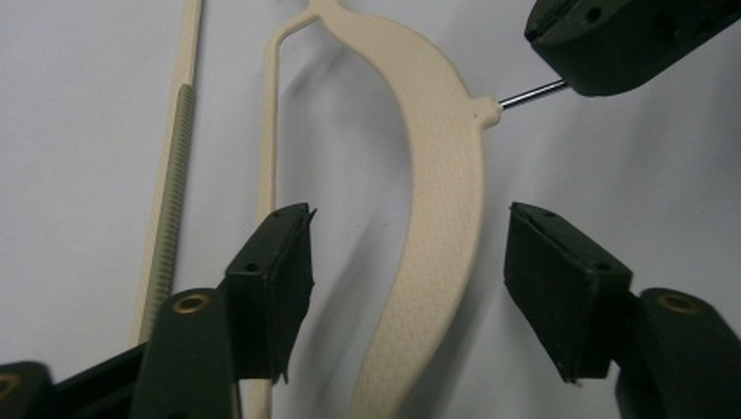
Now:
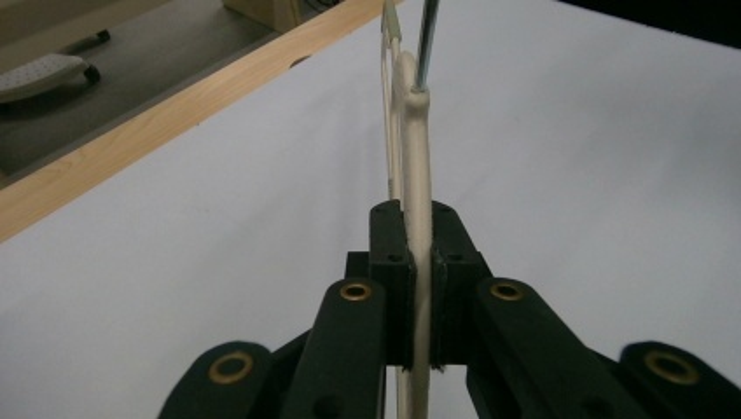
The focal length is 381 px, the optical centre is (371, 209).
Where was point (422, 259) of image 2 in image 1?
moved
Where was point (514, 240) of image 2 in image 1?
[357, 174]
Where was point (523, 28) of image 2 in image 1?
out of view
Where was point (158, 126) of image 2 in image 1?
out of view
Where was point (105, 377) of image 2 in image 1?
out of view
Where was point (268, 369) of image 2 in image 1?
on the gripper
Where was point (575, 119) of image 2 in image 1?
out of view
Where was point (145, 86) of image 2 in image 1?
out of view
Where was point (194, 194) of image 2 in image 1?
out of view
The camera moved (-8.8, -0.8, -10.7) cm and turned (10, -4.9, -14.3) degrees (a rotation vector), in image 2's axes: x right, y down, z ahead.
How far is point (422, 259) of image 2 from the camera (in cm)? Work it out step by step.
Match in image 1: it moved, so can't triangulate
Depth ≈ 8.2 cm
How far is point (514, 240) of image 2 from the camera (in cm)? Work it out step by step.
Match in image 1: (357, 174)
Lens distortion: small
Without the rotation = (357, 174) rotated by (-10, 4.9, 14.3) degrees = (390, 242)
Parallax in x = 390 - 514 = -124 px
Pixels from centre = 390 - 371 = 19 px
Depth = (focal length · move right - pixels from centre · move ahead) / parallax = (381 · (-8.8) - 19 · (-10.7)) / (-124) = (-3352.8 - (-203.3)) / (-124) = -3149.5 / (-124) = 25.4 cm
